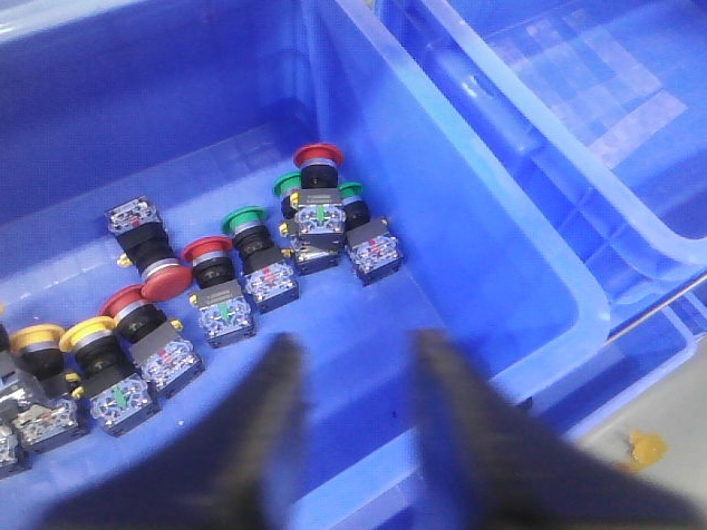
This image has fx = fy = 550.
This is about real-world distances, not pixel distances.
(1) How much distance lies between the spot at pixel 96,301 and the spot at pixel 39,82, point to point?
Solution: Approximately 15.9 centimeters.
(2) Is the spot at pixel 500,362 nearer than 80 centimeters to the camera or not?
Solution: yes
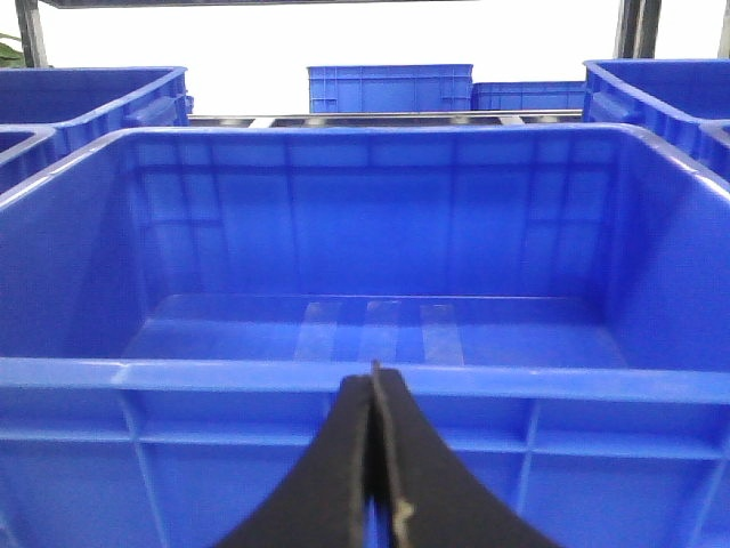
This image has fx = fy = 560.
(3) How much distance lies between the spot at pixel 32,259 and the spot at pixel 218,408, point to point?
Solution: Approximately 22.1 centimeters.
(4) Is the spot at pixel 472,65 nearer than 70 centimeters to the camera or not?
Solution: no
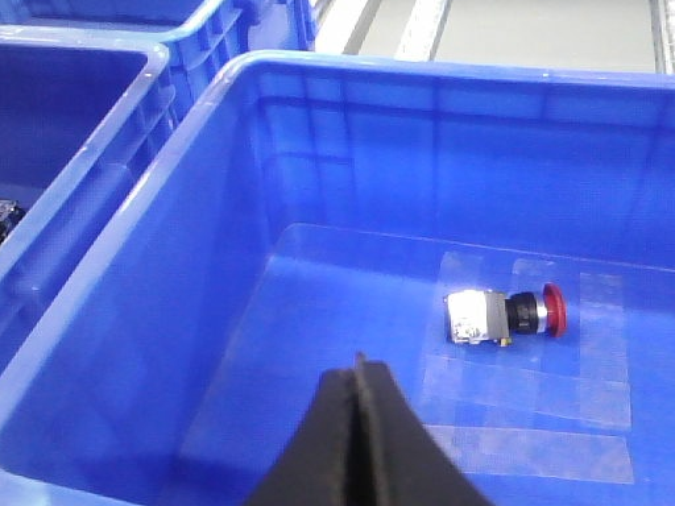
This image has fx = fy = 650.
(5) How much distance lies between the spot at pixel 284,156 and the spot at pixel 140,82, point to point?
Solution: Approximately 11.9 centimeters.
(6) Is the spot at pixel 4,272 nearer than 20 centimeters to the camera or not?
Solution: no
